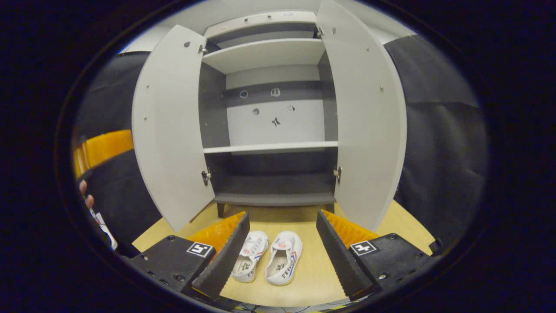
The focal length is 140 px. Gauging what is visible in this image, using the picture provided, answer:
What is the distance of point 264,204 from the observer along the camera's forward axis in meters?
0.45

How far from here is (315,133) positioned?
0.66 metres

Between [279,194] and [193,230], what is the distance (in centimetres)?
39.2

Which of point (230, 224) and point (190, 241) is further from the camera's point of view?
point (230, 224)

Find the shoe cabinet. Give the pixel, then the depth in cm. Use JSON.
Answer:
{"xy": [269, 121], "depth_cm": 66.4}

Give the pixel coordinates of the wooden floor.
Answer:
(313, 273)

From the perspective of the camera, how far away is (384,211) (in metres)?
0.16

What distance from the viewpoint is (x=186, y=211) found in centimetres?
31.3

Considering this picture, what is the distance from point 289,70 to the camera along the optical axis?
57.4 cm

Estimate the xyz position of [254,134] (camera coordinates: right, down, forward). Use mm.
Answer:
(-122, -144, 690)

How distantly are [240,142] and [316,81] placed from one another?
1.748ft

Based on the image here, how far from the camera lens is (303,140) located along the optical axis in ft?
2.22

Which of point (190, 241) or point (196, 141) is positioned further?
point (196, 141)

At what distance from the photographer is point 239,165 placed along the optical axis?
2.390 ft

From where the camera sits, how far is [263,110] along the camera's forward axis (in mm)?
650

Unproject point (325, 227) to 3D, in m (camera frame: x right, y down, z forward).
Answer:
(0.045, 0.073, 0.113)

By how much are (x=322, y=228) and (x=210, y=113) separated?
58.0cm

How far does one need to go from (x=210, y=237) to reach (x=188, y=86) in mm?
484

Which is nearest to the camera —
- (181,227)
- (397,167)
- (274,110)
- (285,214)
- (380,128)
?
(397,167)
